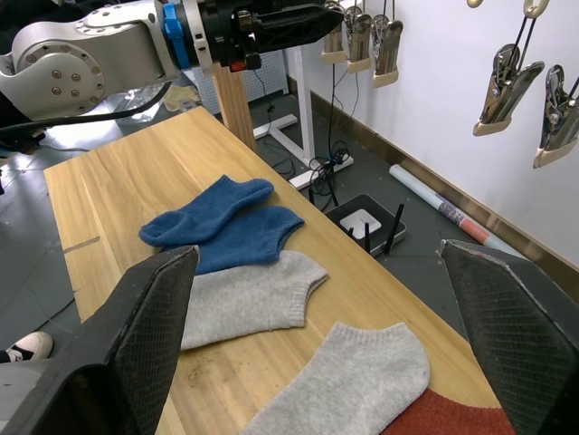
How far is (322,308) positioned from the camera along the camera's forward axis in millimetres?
369

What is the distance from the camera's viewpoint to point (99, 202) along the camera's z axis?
549 mm

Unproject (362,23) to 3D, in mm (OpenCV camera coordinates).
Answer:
(61, -162, 292)

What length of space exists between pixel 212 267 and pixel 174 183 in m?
0.214

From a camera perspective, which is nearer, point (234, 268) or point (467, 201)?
point (234, 268)

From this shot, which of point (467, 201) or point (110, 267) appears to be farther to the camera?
point (467, 201)

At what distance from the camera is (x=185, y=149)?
0.626 metres

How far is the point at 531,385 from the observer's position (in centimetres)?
6.8

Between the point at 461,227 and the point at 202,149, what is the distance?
121.4 centimetres

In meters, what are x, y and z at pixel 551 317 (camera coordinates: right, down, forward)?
(0.047, 0.018, 0.062)

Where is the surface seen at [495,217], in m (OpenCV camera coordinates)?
(0.807, 0.003, 1.371)

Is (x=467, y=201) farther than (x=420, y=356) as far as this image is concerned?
Yes

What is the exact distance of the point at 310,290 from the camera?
0.384 m

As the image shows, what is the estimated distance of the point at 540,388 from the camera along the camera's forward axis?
6.5cm

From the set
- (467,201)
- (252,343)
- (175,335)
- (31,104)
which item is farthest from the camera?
(467,201)

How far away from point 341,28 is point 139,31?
16.8cm

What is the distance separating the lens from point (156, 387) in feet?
0.231

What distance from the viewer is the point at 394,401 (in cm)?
28.0

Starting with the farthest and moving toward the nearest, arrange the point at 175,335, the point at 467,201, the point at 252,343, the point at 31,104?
the point at 467,201, the point at 252,343, the point at 31,104, the point at 175,335

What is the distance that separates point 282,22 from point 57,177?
52.6 centimetres

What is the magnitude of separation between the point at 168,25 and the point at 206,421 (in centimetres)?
32.8

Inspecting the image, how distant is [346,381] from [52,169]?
623 millimetres

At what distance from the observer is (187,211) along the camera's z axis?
1.550 ft
